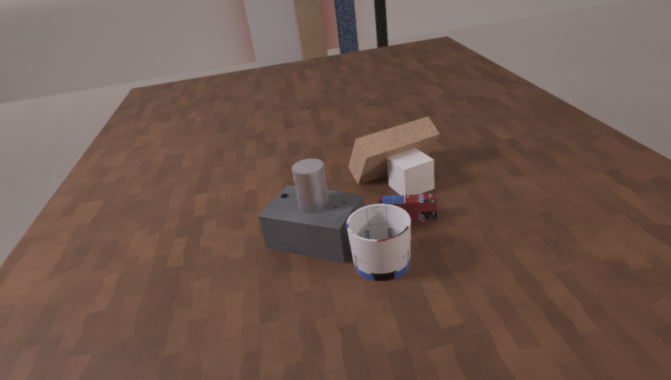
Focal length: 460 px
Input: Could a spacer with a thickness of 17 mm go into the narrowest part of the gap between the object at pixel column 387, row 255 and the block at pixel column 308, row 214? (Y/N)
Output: N
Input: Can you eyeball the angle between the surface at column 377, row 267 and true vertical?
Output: 3 degrees
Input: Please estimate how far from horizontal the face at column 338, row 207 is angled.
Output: 1 degree
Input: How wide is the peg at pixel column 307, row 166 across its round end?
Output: 47 mm
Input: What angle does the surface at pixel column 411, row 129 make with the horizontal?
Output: 32 degrees
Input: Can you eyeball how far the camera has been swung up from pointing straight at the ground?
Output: 59 degrees
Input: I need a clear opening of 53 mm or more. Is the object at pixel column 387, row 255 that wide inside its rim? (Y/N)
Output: Y
